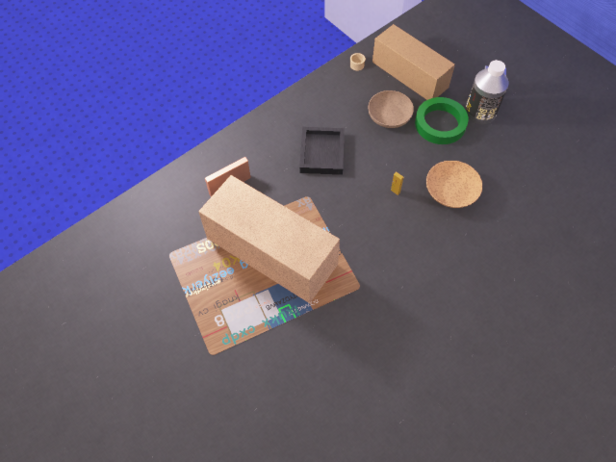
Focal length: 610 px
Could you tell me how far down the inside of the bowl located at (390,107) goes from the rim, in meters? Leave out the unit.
0.022
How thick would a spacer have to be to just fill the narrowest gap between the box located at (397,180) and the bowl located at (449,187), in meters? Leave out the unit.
0.048
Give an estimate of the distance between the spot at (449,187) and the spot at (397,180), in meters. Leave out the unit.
0.116
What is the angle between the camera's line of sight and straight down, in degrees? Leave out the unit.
29
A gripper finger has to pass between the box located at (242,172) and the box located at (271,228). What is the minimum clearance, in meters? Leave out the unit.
0.038
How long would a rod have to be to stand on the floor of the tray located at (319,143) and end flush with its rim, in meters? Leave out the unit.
0.012
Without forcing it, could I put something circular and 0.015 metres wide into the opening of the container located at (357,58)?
Yep
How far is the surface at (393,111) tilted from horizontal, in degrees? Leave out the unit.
0
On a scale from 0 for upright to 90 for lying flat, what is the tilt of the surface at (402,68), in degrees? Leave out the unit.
0
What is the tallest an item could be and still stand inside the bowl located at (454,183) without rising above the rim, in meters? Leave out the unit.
0.021
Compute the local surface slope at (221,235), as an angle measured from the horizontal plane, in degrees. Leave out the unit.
90
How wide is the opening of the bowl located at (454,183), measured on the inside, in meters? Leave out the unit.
0.106
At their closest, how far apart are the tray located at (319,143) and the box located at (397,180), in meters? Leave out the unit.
0.102
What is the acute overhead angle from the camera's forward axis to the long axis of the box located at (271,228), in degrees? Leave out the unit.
55
